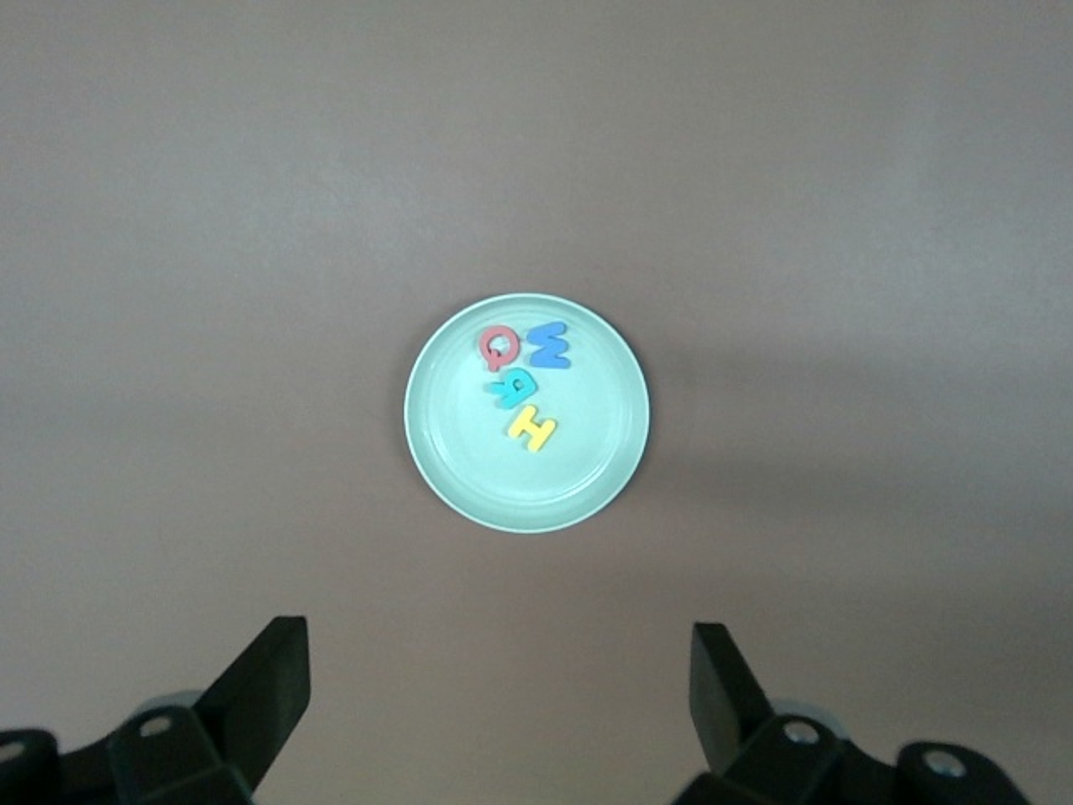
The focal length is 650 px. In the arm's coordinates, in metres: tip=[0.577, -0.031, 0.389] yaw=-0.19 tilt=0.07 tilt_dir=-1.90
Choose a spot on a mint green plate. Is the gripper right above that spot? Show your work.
Mint green plate: pixel (515, 487)
Where the gripper would land: (533, 412)
Gap right in the image: about -0.017 m
Gap up in the image: about -0.066 m
Image right, in the arm's axes = (cos(yaw), sin(yaw)) = (cos(-0.19), sin(-0.19)) = (0.982, -0.189)
Image up, in the arm's axes = (-sin(yaw), cos(yaw)) = (0.189, 0.982)
Move = gap right * image right + gap up * image up = -0.017 * (0.982, -0.189) + (-0.066) * (0.189, 0.982) = (-0.029, -0.062) m
New position = tip + move = (0.577, -0.031) + (-0.029, -0.062) = (0.548, -0.093) m
Distance to move = sqrt((-0.029)^2 + (-0.062)^2) = 0.068 m
Lined up (within 0.02 m)? 0.068 >= 0.02, so no
